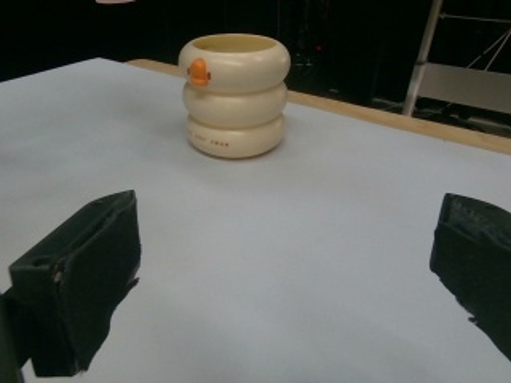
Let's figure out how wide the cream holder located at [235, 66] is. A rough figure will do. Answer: Around 10 cm, I'd say.
